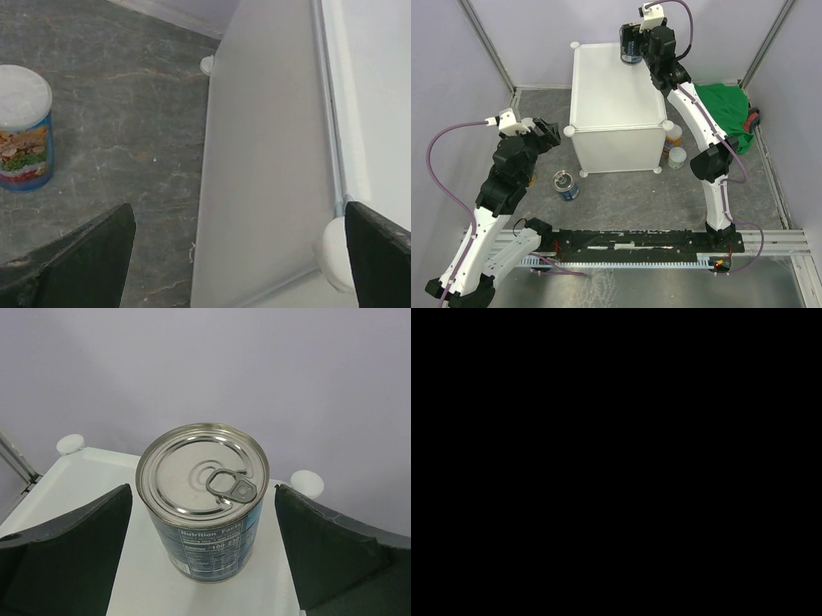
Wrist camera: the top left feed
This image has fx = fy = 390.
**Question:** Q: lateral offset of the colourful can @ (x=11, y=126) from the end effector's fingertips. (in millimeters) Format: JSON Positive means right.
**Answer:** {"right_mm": -195}

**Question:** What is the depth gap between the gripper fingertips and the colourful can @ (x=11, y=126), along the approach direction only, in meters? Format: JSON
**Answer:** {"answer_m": 0.156}

